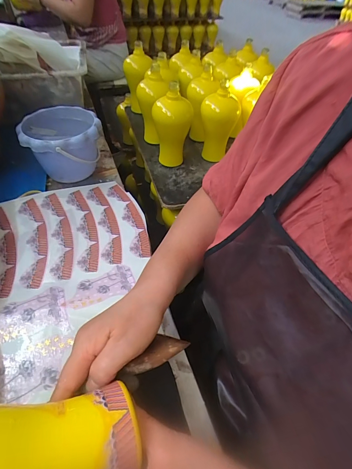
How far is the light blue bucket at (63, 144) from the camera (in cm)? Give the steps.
Endpoints: (15, 129), (101, 129)
Physical span ~ 18.8 cm
Apparent span = 101 - 15 = 86 px
Focal length ~ 280 px
Distance = focal length * physical span / apparent span = 280 * 18.8 / 86 = 61.2 cm
